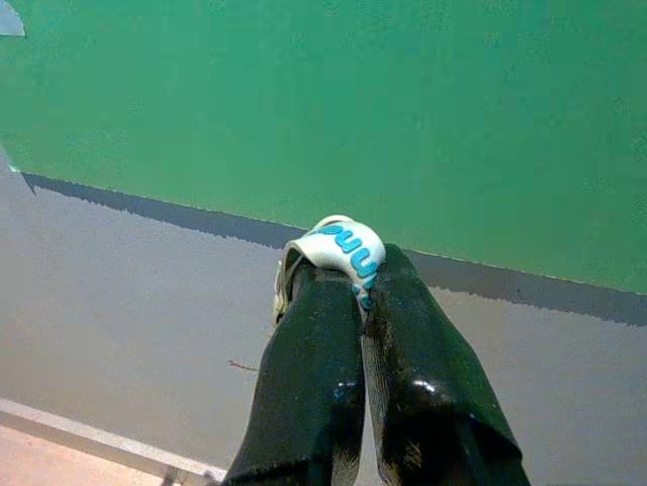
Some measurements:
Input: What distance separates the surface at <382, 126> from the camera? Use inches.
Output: 8.1 inches
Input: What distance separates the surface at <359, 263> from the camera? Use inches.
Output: 3.2 inches
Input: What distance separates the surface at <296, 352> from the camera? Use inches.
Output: 2.5 inches
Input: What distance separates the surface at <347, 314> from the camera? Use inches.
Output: 2.8 inches
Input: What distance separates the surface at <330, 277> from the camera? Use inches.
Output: 3.1 inches
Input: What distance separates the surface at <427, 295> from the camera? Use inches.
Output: 2.9 inches
